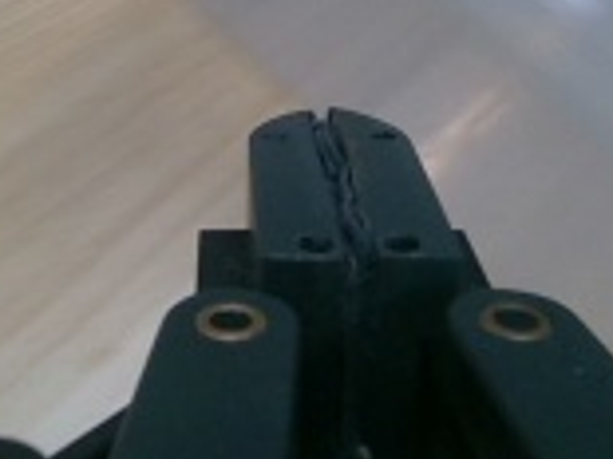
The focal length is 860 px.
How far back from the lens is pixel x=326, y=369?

Its depth is about 8 centimetres.

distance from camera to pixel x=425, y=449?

9 centimetres from the camera.

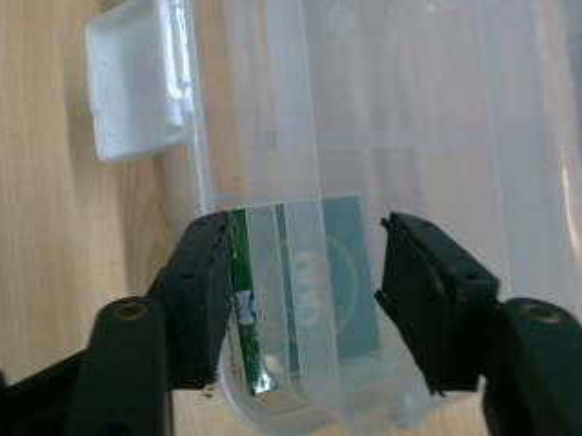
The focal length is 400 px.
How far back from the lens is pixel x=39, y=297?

Its depth is about 21 centimetres.

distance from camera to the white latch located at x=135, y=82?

18 centimetres from the camera.

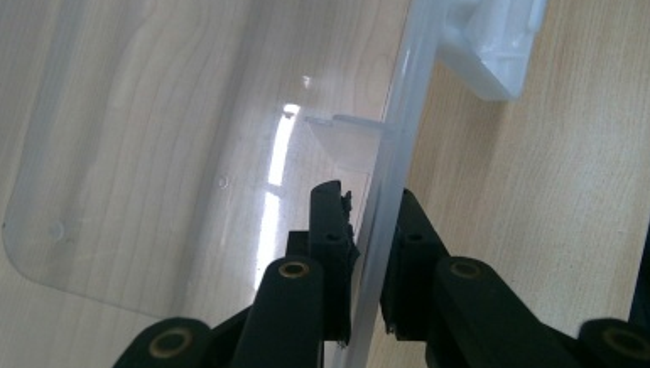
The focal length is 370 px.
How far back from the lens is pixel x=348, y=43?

Its depth is about 18 centimetres.

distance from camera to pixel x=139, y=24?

18 centimetres from the camera.

